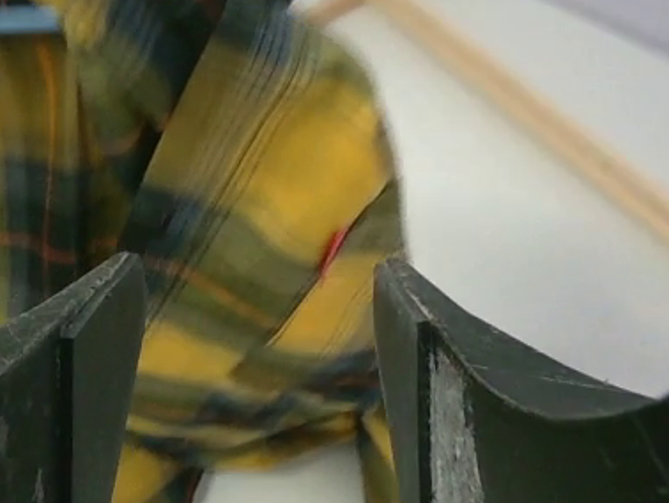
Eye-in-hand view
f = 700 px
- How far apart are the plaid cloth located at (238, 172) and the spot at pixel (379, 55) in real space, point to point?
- ~591 millimetres
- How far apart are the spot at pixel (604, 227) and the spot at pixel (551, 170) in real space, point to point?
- ~73 millimetres
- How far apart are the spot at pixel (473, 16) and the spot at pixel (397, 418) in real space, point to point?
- ~738 millimetres
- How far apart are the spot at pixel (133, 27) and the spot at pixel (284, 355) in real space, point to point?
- ~161 millimetres
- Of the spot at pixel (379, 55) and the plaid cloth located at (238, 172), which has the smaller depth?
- the plaid cloth located at (238, 172)
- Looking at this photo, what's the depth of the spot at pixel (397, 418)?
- ~125 millimetres
